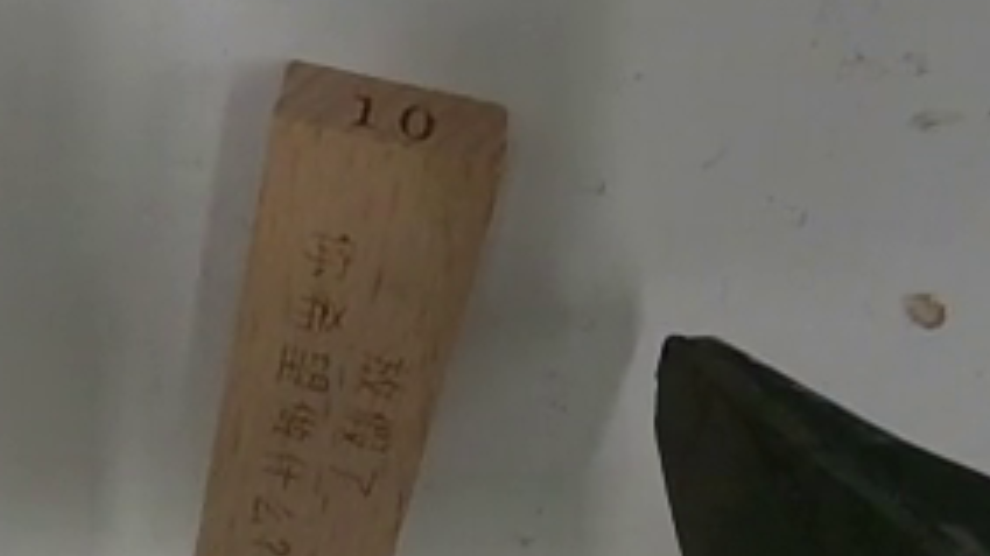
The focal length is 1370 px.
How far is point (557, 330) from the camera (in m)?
0.164
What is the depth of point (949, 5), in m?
0.136
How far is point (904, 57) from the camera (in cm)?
14.0
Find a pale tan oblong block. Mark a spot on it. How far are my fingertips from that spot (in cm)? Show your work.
Where the fingertips would meet: at (239, 364), depth ≈ 14.9 cm
Pale tan oblong block: at (348, 354), depth ≈ 15.3 cm
Ahead = object depth − fingertip depth = 15.3 − 14.9 = 0.4 cm
Right of the fingertips ≈ 1.2 cm
Down from the fingertips ≈ -0.1 cm
Total distance = √(ahead² + right² + down²) = √(0.4² + 1.2² + (-0.1)²) = 1.3 cm
